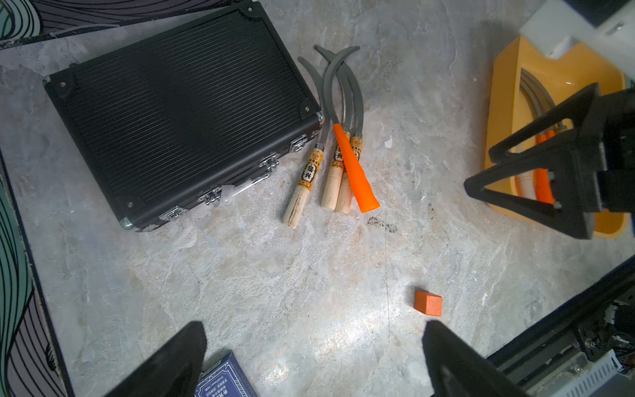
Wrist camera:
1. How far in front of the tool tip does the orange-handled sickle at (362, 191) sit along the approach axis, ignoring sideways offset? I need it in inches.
9.7 inches
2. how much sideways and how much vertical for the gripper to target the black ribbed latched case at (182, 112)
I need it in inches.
left by 6.8 inches / up by 2.2 inches
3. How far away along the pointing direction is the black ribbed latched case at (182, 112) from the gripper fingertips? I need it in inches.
9.8 inches
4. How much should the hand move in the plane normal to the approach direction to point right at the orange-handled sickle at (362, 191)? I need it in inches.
right by 2.9 inches / down by 2.0 inches
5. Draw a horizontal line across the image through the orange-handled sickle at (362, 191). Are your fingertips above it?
no
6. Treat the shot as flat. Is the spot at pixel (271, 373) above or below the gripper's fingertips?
below
